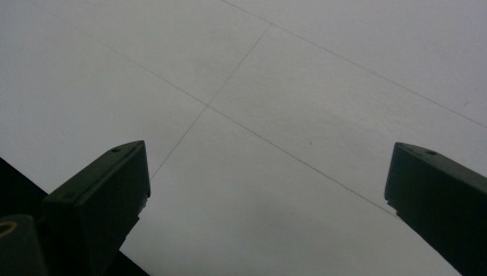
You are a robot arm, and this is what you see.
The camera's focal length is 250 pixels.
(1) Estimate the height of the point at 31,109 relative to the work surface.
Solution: Relative to the work surface, the height of the point at 31,109 is 0 cm.
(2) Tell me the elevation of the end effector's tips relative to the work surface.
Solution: To bring its tips level with the work surface, the hand must descend 6 cm.
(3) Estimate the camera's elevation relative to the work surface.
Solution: The camera is 17 cm above the work surface.
